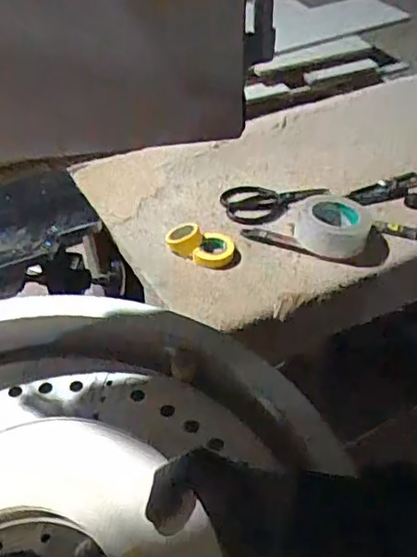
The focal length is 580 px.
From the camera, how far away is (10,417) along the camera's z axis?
674 mm

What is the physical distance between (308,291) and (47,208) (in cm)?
45.6

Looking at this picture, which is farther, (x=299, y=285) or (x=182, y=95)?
(x=299, y=285)

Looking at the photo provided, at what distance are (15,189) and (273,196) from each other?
0.447 meters

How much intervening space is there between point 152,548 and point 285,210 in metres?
0.703

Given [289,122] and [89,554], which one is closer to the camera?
[89,554]

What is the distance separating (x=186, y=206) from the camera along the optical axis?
104.0 centimetres

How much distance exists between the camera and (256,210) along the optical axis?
1022 millimetres

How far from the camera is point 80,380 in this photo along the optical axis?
71.5cm

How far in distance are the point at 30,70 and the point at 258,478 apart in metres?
0.398

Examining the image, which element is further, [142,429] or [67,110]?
[142,429]

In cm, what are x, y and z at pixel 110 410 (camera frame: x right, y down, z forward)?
(-11.8, 15.9, 68.9)

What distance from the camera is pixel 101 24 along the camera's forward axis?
466 millimetres

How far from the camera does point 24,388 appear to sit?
705mm

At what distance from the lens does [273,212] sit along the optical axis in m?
1.030

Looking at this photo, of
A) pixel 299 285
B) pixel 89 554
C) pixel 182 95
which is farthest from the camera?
pixel 299 285

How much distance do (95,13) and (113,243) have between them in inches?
20.37

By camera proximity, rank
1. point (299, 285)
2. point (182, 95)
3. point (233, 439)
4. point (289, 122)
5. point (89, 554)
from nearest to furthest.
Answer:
point (89, 554) < point (182, 95) < point (233, 439) < point (299, 285) < point (289, 122)

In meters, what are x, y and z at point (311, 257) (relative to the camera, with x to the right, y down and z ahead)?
(0.164, -0.033, 0.925)

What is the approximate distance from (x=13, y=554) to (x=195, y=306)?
1.374 ft

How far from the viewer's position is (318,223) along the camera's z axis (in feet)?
3.002

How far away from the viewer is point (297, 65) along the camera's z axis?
279.6cm

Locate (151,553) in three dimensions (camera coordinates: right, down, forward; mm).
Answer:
(-45, 216, 440)
